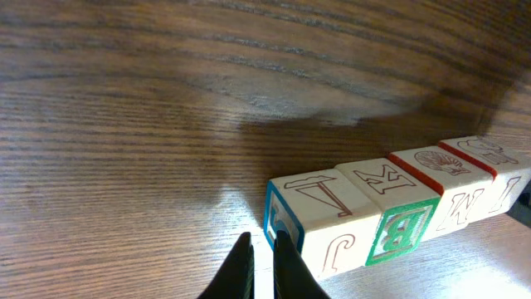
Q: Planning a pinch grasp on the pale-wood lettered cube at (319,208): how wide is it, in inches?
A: 1.8 in.
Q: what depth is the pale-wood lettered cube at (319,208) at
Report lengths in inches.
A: 3.6 in.
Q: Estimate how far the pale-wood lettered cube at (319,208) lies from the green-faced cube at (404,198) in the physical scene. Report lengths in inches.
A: 1.3 in.
